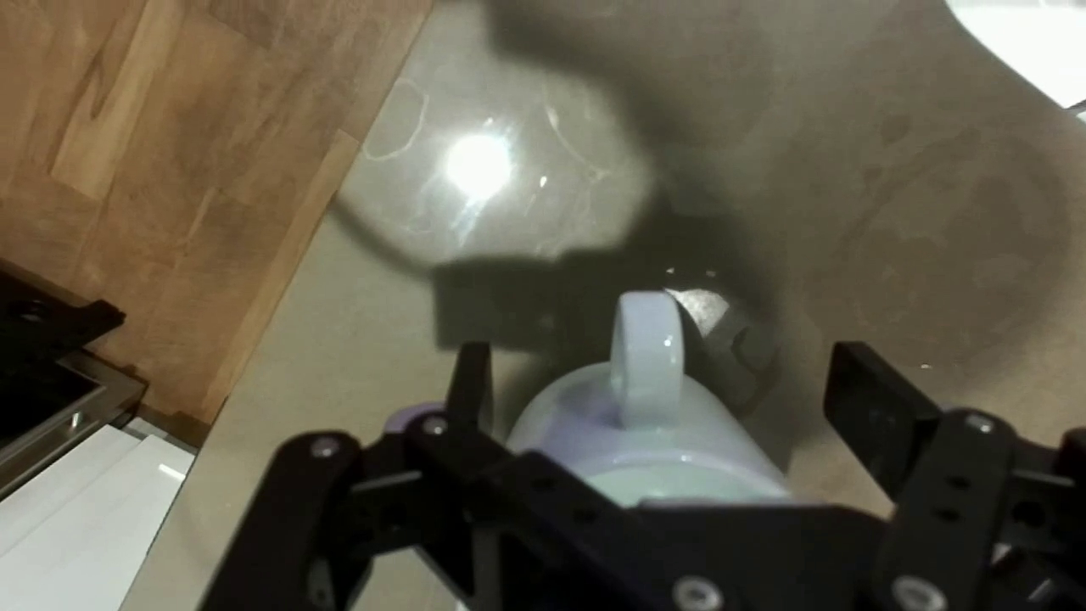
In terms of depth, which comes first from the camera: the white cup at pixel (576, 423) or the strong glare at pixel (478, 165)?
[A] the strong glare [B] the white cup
B
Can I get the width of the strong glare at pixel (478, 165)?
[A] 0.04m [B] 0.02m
B
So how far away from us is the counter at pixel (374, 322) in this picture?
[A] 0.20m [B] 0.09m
A
